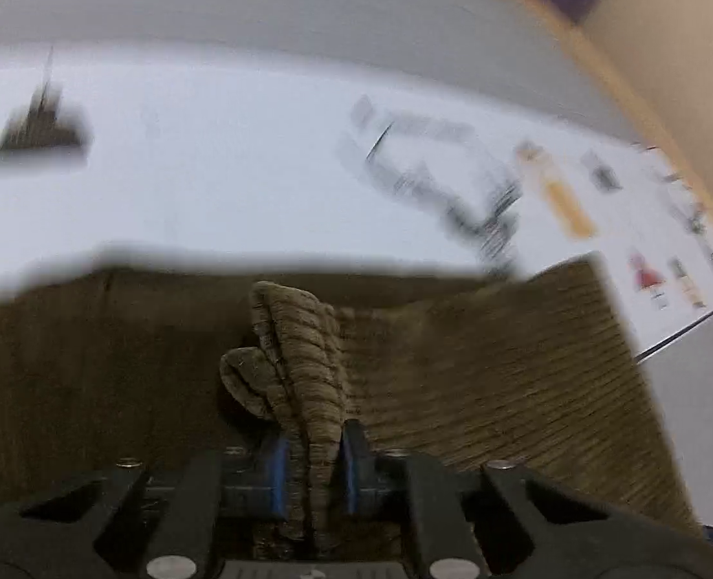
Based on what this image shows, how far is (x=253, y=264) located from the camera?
24.2 centimetres

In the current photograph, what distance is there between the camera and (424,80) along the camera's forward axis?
46.0 cm

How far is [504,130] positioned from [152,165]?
37.8cm

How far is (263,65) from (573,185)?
353 millimetres

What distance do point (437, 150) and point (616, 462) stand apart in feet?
0.930

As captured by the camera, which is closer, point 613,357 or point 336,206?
point 613,357

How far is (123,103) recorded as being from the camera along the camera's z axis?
26.2 cm

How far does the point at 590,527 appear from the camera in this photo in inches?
2.55

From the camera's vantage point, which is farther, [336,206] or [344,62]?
[344,62]

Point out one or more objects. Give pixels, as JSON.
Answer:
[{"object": "pants", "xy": [298, 360]}]

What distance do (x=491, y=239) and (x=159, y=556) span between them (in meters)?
0.333

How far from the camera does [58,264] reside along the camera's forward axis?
19.1 centimetres

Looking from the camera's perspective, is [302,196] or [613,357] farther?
[302,196]

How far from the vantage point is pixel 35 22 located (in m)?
0.268

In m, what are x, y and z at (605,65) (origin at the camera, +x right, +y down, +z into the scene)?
(0.564, -0.502, 0.888)

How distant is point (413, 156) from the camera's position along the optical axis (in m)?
0.368

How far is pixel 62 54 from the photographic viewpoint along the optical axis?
26.2 cm

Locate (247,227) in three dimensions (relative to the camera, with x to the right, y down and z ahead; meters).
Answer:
(-0.058, -0.034, 0.253)
